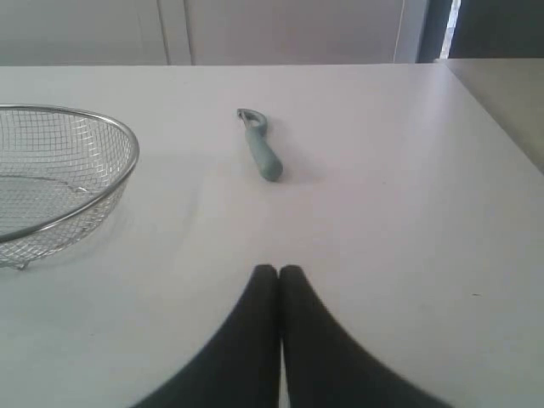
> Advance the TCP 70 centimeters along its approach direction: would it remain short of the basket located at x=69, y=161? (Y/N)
N.
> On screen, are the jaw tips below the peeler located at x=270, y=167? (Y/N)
Y.
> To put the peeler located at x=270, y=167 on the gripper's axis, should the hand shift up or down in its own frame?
Down.
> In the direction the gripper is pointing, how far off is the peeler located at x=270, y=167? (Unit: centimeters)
~31 centimeters.
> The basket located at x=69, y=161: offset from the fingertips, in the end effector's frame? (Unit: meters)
Left: 0.21 meters, down: 0.06 meters, forward: 0.33 meters.
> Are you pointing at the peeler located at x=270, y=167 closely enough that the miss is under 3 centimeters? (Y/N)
N.
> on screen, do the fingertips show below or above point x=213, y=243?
Below.
